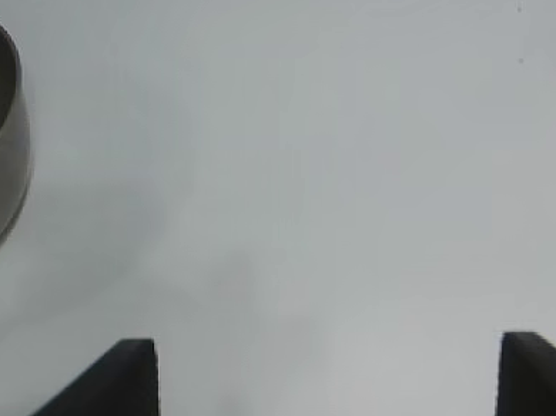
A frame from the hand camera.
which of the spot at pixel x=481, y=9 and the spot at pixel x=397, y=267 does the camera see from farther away spot at pixel x=481, y=9
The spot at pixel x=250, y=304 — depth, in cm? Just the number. 37.0
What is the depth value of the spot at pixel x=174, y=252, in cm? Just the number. 39.5
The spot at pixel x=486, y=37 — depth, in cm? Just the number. 49.9
